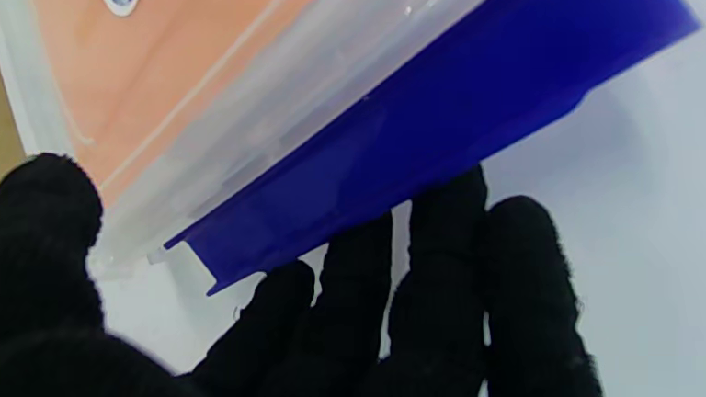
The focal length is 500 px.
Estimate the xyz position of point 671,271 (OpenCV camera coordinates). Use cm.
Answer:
(7.8, 1.8, 14.1)

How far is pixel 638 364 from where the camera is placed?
0.484 ft

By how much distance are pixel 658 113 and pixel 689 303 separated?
0.048 meters

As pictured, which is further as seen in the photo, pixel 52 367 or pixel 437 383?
pixel 437 383

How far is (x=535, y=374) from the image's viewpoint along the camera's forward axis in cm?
9.3

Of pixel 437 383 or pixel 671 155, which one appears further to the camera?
pixel 671 155

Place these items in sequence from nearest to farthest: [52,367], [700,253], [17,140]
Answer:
[52,367] → [700,253] → [17,140]

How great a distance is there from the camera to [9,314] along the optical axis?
0.061 metres

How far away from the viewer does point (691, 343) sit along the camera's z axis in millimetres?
141

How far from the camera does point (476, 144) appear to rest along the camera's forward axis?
0.112 meters

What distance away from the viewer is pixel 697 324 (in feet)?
0.459

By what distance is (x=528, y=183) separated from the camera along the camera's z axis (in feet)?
0.513

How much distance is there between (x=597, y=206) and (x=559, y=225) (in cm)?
1.1

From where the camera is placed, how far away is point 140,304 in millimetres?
272

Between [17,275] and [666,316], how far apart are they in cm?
14.9

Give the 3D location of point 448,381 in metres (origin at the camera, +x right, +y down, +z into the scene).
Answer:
(0.015, 0.030, 0.088)

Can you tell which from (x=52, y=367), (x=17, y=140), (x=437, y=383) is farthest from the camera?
(x=17, y=140)

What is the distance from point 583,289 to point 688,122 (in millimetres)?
49

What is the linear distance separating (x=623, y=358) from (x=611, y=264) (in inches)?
1.00

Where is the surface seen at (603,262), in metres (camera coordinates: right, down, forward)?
(0.066, 0.017, 0.149)

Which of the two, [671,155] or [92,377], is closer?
[92,377]

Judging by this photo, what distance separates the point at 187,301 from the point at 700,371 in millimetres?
201

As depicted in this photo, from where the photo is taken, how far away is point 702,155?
136mm
